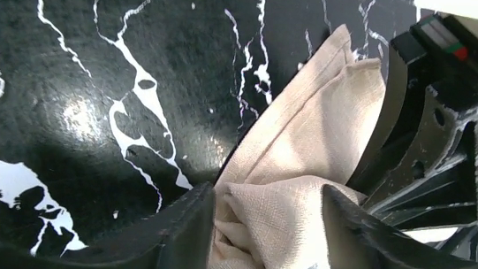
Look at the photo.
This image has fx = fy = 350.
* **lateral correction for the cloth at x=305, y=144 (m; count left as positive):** -0.021
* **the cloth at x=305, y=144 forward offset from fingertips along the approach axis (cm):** 6.0
